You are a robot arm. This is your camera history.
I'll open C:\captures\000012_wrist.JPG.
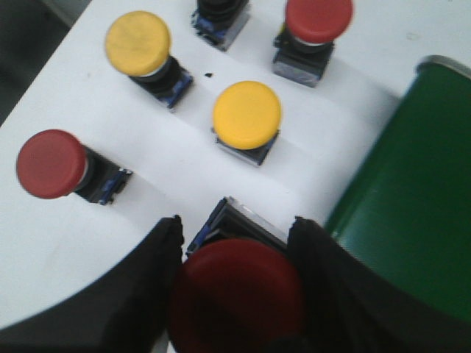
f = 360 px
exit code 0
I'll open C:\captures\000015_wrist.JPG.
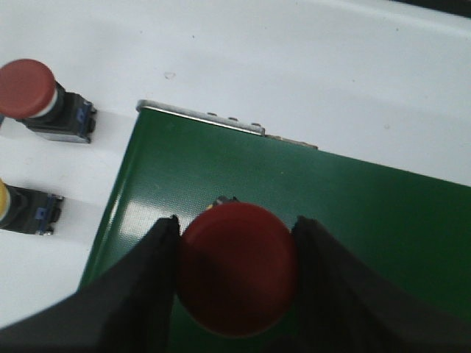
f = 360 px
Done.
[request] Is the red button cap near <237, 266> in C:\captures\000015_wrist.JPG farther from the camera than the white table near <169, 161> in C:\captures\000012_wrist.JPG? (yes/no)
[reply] no
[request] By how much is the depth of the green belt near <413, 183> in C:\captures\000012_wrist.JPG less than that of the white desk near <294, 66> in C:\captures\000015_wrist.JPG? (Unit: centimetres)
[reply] 10.9 cm
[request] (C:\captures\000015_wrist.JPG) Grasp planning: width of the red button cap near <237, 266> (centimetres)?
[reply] 3.6 cm
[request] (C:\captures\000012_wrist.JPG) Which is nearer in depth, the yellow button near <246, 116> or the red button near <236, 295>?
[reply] the red button
